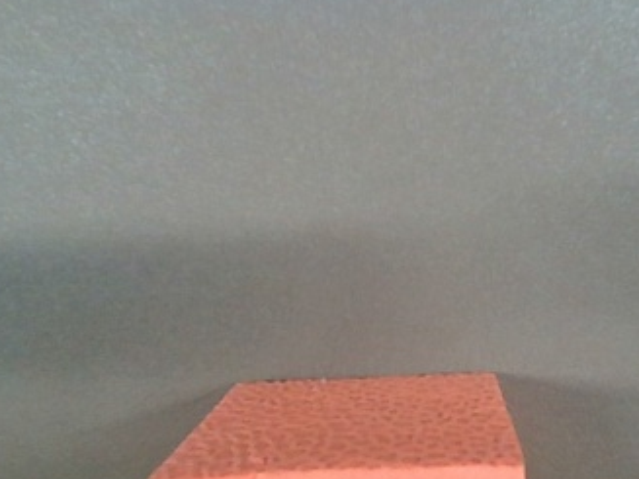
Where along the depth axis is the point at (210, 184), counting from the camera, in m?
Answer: About 0.174 m.
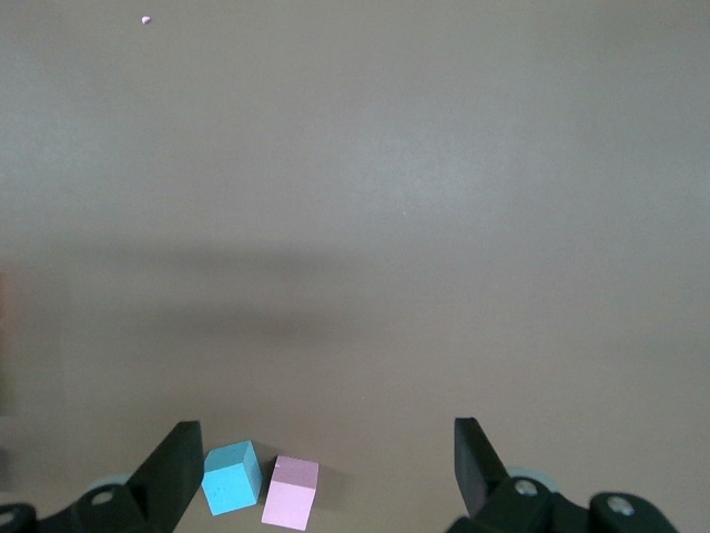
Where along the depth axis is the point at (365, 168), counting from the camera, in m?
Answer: About 0.548 m.
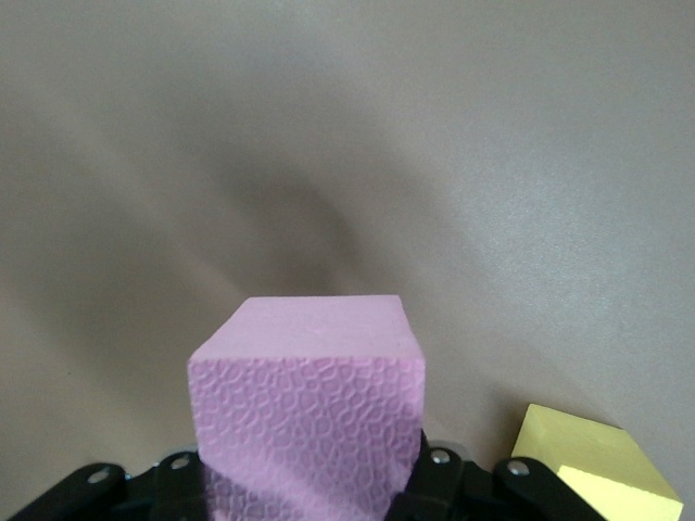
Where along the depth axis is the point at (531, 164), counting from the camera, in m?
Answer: About 0.240 m.
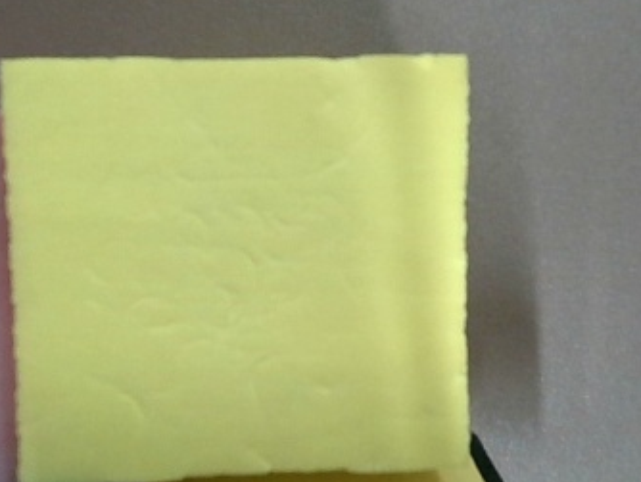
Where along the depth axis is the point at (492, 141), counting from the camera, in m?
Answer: About 0.162 m.
